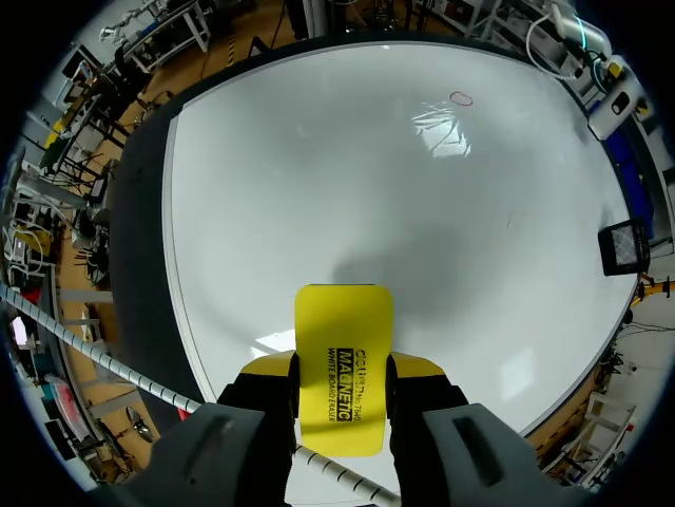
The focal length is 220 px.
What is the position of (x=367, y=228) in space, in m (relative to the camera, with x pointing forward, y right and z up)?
(0.178, 0.020, 0.024)

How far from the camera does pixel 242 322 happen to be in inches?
6.77

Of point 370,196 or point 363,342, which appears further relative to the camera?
point 370,196

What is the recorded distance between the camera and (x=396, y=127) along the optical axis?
19.0 cm

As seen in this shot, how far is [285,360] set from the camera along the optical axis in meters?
0.088

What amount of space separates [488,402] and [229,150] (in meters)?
0.375

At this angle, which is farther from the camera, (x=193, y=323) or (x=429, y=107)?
(x=429, y=107)

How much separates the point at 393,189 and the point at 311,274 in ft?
0.325

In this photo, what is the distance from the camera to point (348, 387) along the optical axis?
9.3 cm

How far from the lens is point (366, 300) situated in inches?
3.94

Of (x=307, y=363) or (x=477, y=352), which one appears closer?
(x=307, y=363)

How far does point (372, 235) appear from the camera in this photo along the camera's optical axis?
17.7 cm

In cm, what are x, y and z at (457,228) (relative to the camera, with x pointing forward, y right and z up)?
(17.5, 10.0, 2.6)

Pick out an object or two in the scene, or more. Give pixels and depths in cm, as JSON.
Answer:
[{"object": "eraser", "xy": [343, 359], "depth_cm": 9.5}]

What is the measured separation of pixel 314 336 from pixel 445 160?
0.193 metres

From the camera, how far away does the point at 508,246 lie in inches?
6.73

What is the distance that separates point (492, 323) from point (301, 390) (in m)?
0.171

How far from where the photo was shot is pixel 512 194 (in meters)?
0.177
